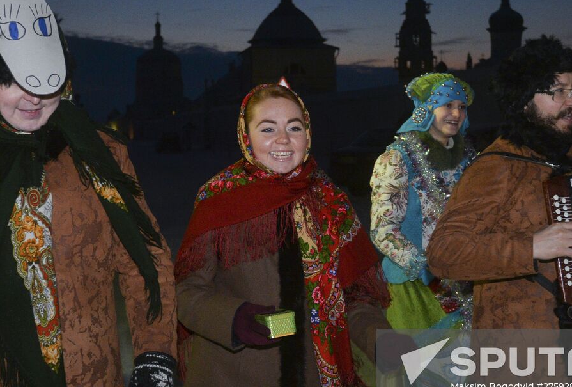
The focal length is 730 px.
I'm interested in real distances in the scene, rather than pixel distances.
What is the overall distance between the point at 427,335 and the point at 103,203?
5.85 ft

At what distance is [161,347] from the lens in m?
2.55

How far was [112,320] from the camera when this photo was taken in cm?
251

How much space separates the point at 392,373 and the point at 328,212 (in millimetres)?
685

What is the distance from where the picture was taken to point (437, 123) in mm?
4470

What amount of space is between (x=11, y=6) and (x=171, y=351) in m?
1.24

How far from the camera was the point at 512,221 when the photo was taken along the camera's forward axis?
283cm

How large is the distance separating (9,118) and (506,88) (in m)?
1.86

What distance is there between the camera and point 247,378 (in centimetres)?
280

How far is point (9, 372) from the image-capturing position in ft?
7.38

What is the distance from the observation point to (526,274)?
2.67 metres

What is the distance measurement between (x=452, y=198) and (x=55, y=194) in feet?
4.98

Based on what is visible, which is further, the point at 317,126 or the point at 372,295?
the point at 317,126

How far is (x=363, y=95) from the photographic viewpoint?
3004 cm

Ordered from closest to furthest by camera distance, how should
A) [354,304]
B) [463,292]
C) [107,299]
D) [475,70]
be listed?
1. [107,299]
2. [354,304]
3. [463,292]
4. [475,70]

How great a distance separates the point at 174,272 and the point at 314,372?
67 centimetres

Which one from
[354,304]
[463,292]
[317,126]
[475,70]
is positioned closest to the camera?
[354,304]

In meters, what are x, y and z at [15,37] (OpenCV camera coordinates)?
(-0.83, -0.48, 2.29)

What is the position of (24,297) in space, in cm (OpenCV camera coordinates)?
(-78, 31, 229)

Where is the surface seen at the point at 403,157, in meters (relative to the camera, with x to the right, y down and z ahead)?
(0.70, -0.22, 4.32)

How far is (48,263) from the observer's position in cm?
234

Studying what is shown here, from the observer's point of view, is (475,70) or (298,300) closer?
(298,300)
